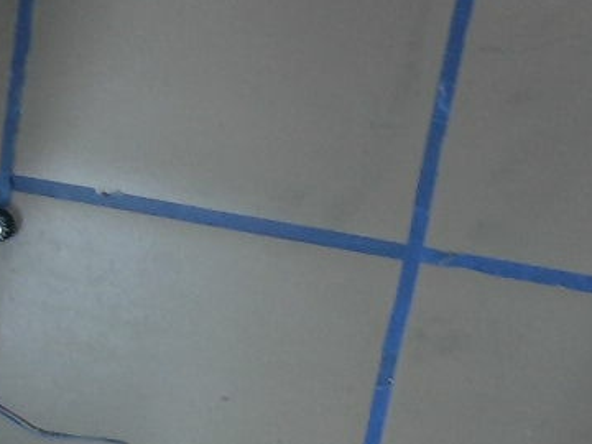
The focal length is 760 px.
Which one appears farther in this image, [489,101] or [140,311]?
[140,311]

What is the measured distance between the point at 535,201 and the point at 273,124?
0.156 meters

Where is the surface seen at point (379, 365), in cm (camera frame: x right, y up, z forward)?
(5.0, -8.7, 45.6)

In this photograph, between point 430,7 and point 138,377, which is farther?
point 138,377

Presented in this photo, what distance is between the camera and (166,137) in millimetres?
449

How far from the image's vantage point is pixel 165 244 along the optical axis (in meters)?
0.456

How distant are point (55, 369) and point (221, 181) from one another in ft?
0.517

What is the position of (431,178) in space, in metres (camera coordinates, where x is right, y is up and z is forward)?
(0.078, 0.025, 0.441)

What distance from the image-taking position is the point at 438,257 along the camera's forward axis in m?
0.446

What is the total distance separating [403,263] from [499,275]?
56 mm

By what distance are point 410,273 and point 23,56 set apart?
257 millimetres

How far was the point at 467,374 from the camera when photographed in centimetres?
45.3

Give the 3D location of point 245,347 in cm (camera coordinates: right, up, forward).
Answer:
(-3.0, -7.6, 46.1)

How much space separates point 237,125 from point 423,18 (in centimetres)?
11.9

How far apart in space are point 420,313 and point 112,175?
199 mm

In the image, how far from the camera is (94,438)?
18.66 inches

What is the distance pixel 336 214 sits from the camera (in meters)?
0.448

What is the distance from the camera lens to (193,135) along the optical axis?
1.469 feet

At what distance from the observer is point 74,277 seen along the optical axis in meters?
0.462

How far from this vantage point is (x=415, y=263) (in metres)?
0.448

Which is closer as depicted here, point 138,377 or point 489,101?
point 489,101
